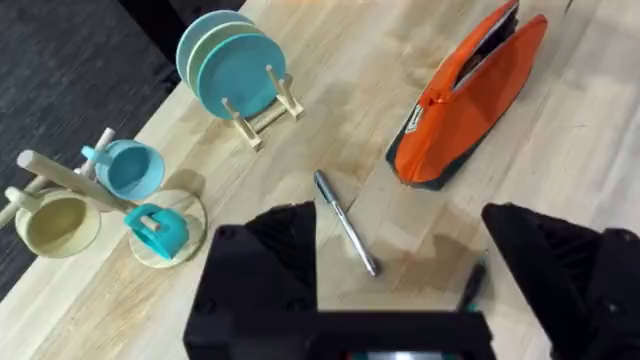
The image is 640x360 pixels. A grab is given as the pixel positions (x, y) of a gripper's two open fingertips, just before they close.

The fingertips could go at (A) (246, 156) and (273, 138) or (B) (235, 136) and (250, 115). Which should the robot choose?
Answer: B

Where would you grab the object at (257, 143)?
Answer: [[236, 136], [256, 122]]

